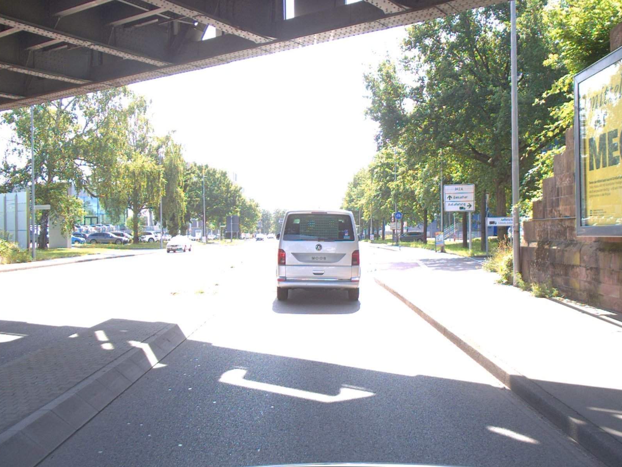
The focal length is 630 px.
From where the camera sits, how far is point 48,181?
52181 mm

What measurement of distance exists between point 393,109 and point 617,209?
30312mm

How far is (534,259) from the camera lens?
46.2 ft

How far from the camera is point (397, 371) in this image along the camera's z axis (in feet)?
23.1

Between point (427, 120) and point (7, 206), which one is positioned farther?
point (7, 206)

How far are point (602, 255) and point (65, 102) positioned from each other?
553 inches

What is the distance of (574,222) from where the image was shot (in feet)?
37.8

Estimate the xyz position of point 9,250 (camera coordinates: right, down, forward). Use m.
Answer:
(-16.95, 0.91, 35.92)

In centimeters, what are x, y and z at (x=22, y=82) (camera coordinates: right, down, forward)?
(-809, -403, 1786)

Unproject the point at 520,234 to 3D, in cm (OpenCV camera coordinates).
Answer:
(517, 3, 1536)

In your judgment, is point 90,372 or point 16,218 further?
point 16,218

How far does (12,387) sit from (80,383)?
55 centimetres

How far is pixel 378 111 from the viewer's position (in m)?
34.1

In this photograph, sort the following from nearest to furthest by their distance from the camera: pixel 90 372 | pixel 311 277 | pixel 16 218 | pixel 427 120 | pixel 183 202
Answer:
pixel 90 372 → pixel 311 277 → pixel 427 120 → pixel 16 218 → pixel 183 202

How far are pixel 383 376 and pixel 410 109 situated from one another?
109ft

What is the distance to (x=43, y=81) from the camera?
1515 centimetres

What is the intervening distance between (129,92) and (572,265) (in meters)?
11.3

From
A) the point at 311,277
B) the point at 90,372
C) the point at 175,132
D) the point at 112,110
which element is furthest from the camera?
the point at 175,132

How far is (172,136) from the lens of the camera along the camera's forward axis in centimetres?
7245

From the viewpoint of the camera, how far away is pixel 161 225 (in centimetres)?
7873

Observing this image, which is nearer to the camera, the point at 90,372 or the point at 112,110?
the point at 90,372

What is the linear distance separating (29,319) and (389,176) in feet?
203

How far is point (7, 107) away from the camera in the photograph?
18667 mm
